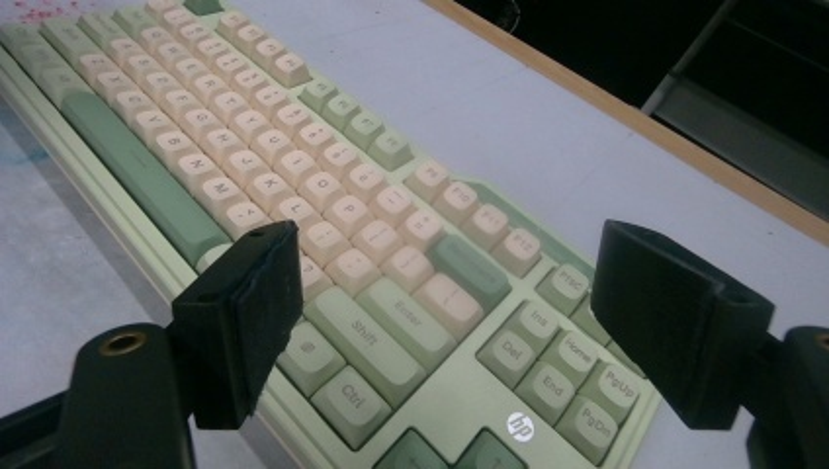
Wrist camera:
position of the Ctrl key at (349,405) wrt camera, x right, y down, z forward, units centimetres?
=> (-2.1, 5.7, 14.0)
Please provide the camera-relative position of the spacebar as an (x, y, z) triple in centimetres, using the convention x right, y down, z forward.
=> (-9.5, -0.7, 17.3)
